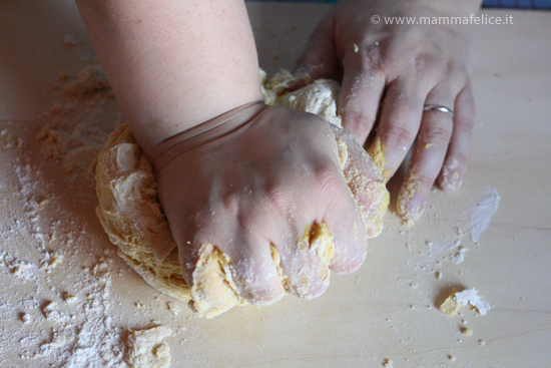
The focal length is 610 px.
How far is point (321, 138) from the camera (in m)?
0.328
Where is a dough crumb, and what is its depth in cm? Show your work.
Pixel: (464, 301)
Opposite edges: (440, 306), (489, 303)
Size in pixels = √((489 - 440)² + (306 - 303)²) = 49 px
Actual size ≈ 2.9 cm
Depth = focal length × actual size / size in pixels = 610 × 2.9 / 49 = 36.1 cm
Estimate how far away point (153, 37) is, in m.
0.322
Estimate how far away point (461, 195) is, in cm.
41.5
